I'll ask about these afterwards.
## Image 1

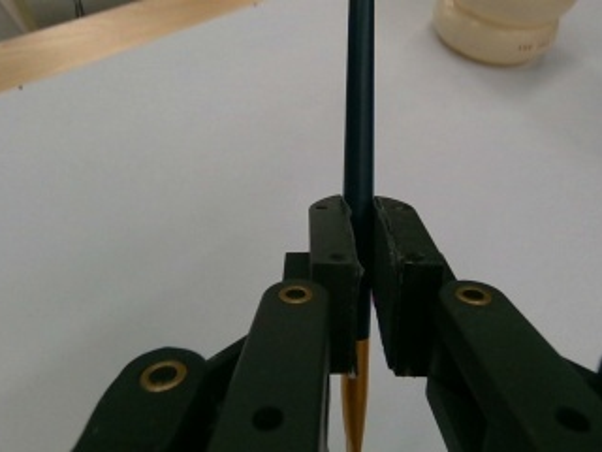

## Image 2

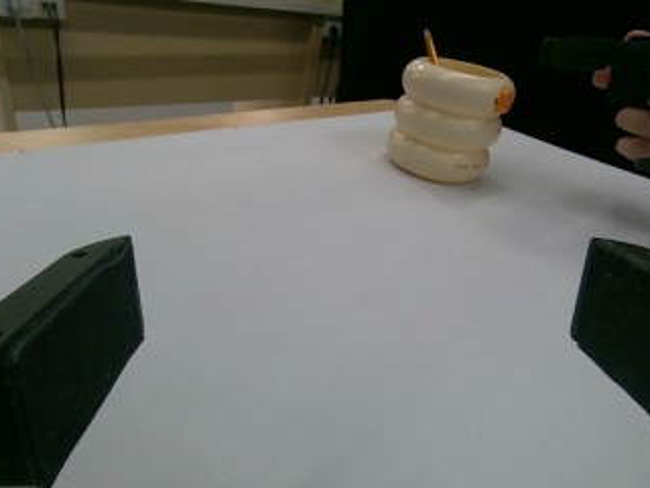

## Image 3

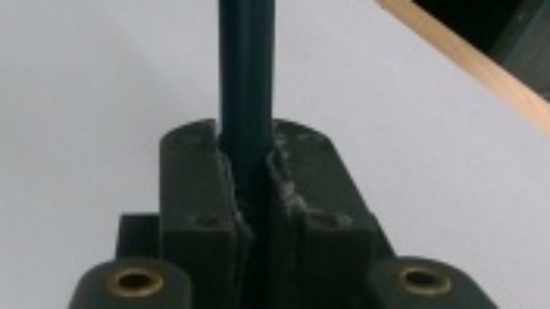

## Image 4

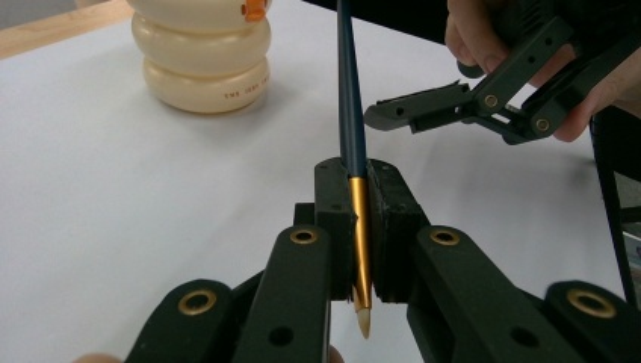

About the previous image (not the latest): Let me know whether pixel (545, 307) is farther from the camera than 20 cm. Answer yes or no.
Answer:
yes
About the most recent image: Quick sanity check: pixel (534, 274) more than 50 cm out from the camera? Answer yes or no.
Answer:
no
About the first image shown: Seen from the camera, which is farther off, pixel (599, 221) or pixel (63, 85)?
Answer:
pixel (63, 85)
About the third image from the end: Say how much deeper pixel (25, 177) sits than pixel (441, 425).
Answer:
11 cm
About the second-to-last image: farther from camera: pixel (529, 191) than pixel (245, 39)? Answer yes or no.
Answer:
yes
